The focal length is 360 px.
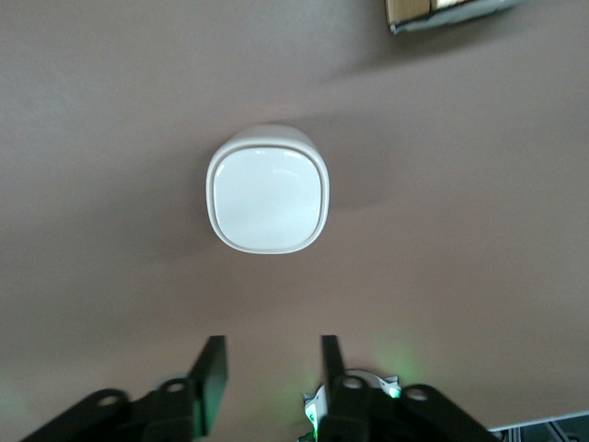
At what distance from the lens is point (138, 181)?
1.632ft

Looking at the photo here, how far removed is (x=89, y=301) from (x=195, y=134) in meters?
0.340

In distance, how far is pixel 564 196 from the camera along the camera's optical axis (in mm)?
524

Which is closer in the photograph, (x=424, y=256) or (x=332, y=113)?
(x=332, y=113)

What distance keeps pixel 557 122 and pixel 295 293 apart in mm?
450

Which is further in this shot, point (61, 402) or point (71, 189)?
point (61, 402)

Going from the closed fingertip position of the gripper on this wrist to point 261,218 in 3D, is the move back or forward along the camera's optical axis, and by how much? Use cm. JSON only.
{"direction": "forward", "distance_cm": 24.4}

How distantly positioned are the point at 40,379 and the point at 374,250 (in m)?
0.650

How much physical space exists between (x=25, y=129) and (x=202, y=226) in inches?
10.25

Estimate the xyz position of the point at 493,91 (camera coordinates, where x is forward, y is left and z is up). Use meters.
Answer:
(0.459, -0.255, 0.170)

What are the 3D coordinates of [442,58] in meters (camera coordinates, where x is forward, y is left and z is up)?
(0.441, -0.180, 0.204)

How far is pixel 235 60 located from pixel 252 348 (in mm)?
467

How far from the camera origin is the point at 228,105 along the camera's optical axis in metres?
0.458

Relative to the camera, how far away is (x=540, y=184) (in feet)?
1.689

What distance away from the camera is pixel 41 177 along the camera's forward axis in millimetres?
491

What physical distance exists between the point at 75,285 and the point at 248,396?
1.216 ft

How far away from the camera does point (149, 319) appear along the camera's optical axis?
599 millimetres

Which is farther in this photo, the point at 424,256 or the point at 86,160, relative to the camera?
the point at 424,256

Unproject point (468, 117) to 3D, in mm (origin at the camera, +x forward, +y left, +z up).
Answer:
(472, -228, 139)

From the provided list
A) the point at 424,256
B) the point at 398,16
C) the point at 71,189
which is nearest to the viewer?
the point at 398,16

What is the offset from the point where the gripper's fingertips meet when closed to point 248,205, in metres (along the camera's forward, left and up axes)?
(0.234, 0.045, 0.071)

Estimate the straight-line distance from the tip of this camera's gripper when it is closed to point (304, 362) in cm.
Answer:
53.3

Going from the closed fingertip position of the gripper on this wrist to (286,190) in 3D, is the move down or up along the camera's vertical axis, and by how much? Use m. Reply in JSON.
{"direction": "up", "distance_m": 0.087}

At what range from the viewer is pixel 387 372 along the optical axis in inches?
26.12

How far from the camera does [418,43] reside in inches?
17.04

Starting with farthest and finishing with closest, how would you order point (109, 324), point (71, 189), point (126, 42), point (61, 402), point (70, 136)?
point (61, 402) → point (109, 324) → point (71, 189) → point (70, 136) → point (126, 42)

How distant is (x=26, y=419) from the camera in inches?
27.24
